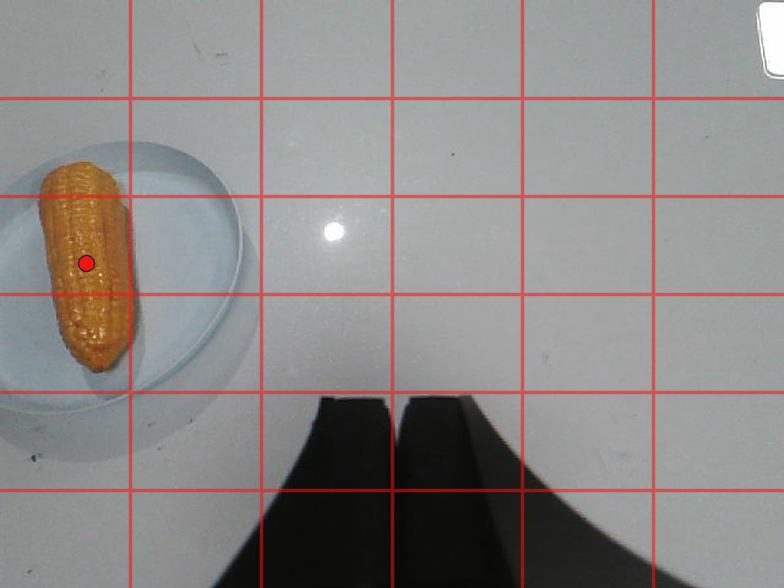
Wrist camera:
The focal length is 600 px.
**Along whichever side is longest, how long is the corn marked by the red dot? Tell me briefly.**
Somewhere around 13 centimetres.

